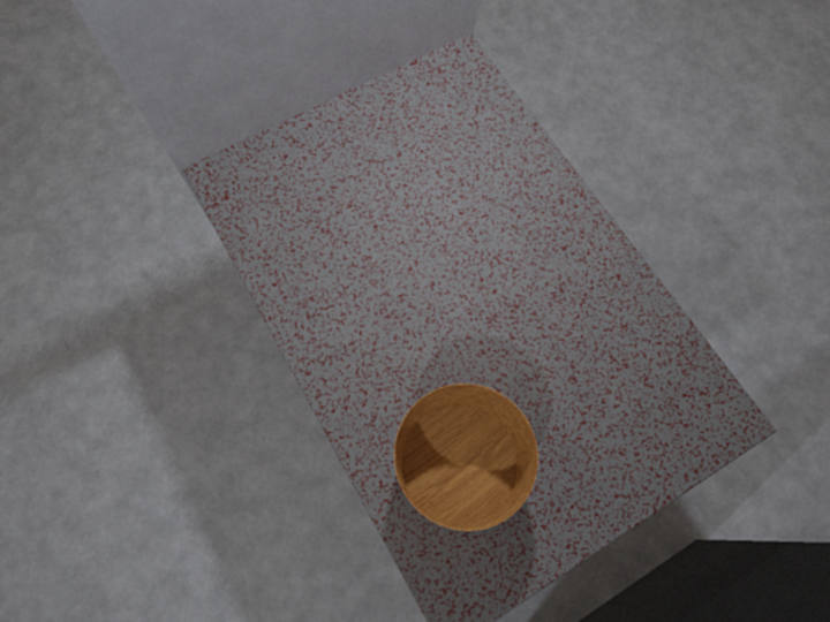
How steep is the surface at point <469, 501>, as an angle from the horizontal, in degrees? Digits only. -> 0
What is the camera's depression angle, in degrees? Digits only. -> 71
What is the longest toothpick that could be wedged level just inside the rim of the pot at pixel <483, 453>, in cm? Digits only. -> 24.3
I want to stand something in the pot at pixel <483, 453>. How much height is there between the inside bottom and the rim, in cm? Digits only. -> 14.2
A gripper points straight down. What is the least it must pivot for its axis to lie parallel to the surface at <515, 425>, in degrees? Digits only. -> 5
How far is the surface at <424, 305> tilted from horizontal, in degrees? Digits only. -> 0
